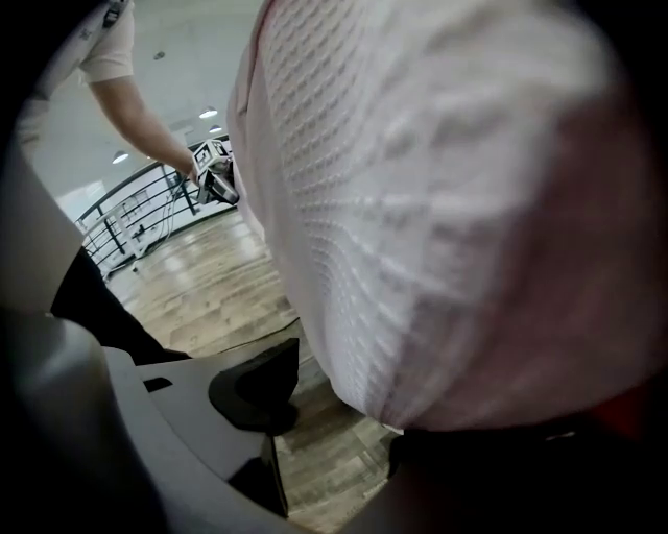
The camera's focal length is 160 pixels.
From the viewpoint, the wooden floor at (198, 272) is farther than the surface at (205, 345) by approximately 392mm.
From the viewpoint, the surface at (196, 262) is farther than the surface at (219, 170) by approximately 774mm.
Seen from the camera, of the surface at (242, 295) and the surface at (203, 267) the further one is the surface at (203, 267).
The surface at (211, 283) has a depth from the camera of 916mm.
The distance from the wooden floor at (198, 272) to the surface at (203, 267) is 61mm.
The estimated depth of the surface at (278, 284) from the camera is 929mm.
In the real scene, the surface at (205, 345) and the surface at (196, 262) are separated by 855mm, point to point.
